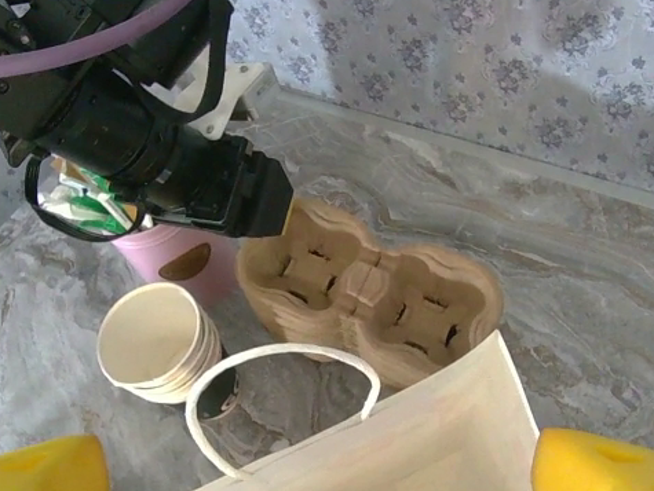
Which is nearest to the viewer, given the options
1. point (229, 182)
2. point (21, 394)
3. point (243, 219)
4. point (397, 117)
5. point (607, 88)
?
point (229, 182)

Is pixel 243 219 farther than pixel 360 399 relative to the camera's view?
No

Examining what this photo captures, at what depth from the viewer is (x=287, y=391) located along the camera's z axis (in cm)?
54.3

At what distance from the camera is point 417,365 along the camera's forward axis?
0.403 meters

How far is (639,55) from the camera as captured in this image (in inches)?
19.92

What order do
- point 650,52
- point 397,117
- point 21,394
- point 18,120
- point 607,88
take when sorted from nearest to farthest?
point 18,120 < point 650,52 < point 607,88 < point 21,394 < point 397,117

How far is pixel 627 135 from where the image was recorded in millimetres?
580

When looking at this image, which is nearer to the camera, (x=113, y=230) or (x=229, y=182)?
(x=229, y=182)

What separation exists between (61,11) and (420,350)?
0.348 meters

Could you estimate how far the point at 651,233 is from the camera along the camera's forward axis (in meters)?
0.573

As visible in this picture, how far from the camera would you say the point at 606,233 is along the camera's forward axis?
22.89 inches

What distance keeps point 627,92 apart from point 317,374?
42.0cm

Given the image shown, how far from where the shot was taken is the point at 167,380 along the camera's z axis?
16.00 inches

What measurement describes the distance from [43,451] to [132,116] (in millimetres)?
244

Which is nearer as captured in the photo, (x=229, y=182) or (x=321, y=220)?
(x=229, y=182)

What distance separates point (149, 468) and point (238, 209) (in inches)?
12.67

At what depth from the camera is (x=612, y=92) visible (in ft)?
1.803

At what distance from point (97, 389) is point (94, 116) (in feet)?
1.310

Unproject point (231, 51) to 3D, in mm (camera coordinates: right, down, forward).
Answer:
(-143, -292, 809)

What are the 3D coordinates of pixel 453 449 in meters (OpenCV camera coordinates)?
(0.110, 0.178, 0.468)

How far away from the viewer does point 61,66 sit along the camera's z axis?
0.812 feet

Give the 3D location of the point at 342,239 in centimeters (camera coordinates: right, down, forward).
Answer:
(1.3, -0.5, 47.3)

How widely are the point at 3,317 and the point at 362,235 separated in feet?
1.589
